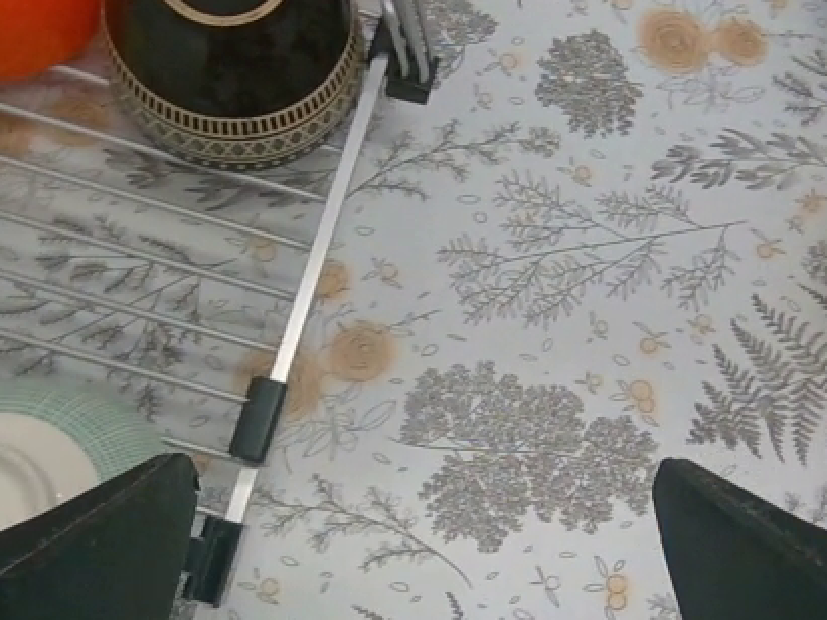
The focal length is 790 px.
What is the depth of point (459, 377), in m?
0.38
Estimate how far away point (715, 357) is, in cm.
40.5
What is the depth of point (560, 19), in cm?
42.7
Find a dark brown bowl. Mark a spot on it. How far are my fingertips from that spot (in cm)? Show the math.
Where the fingertips would meet: at (423, 477), depth ≈ 14.9 cm
Dark brown bowl: at (230, 13), depth ≈ 28.6 cm
Ahead = object depth - fingertip depth = 28.6 - 14.9 = 13.7 cm
Right of the fingertips ≈ -7.2 cm
Down from the fingertips ≈ -15.3 cm
Distance = sqrt(ahead^2 + right^2 + down^2) = sqrt(13.7^2 + (-7.2)^2 + (-15.3)^2) = 21.8 cm
